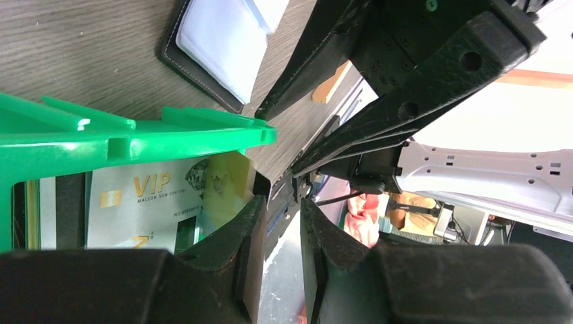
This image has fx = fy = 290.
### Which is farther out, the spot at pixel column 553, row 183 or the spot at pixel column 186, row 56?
spot at pixel column 553, row 183

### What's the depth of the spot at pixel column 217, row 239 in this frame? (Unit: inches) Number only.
3.4

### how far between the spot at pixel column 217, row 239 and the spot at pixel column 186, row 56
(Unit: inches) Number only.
5.9

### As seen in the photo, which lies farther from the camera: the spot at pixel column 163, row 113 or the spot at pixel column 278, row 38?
spot at pixel column 278, row 38

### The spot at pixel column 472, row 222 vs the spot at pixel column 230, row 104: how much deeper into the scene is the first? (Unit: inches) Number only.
25.4

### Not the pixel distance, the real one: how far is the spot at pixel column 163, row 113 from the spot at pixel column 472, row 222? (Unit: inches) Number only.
39.0

